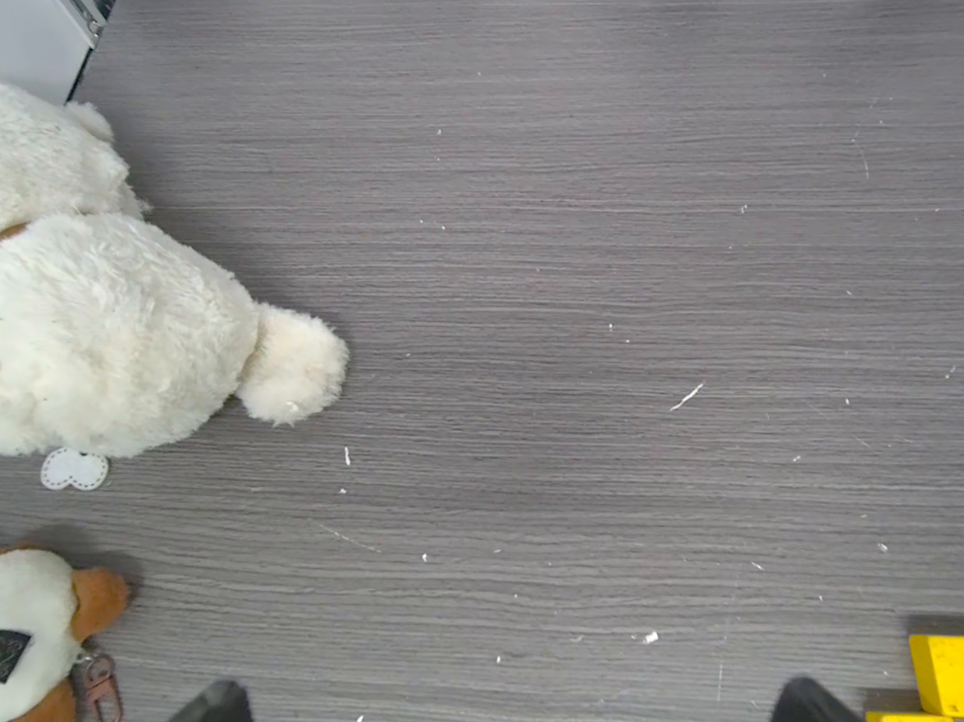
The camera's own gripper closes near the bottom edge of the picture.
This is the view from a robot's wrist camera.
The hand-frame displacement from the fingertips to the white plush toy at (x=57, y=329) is 0.180 m left, 0.013 m up and 0.151 m forward.
